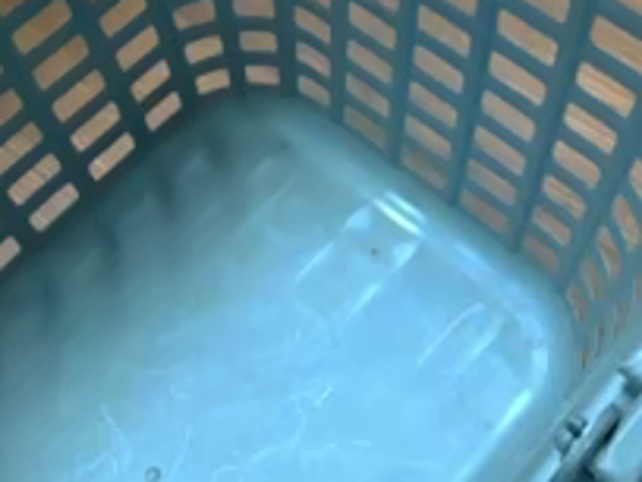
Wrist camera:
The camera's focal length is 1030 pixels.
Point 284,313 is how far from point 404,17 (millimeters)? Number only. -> 149
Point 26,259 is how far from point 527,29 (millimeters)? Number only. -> 251
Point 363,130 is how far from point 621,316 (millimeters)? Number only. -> 159
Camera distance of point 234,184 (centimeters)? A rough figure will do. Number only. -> 50
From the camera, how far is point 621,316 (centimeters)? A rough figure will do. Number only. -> 39
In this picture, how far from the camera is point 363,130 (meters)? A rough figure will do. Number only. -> 0.49
